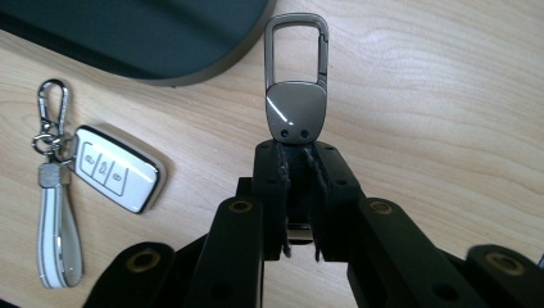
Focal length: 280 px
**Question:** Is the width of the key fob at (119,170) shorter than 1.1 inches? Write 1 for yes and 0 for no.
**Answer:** 0

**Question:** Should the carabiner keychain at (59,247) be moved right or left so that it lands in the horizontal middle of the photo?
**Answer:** right

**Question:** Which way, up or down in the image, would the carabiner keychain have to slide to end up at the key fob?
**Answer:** up

